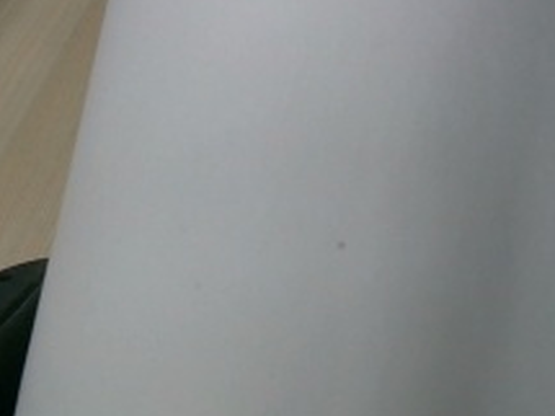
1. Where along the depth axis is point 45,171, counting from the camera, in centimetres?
around 19.6cm
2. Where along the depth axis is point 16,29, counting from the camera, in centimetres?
around 24.4cm
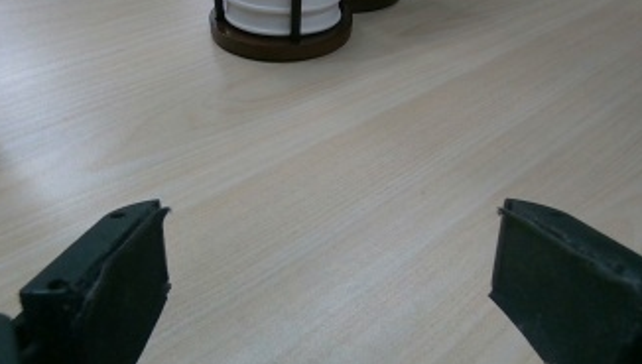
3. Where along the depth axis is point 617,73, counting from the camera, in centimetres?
around 30.7cm
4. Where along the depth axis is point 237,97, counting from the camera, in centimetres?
around 26.0cm
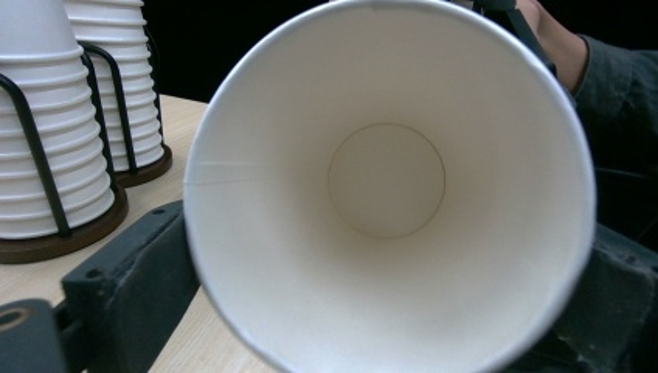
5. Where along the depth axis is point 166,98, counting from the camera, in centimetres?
around 57.6cm
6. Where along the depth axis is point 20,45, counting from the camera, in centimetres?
around 19.1cm
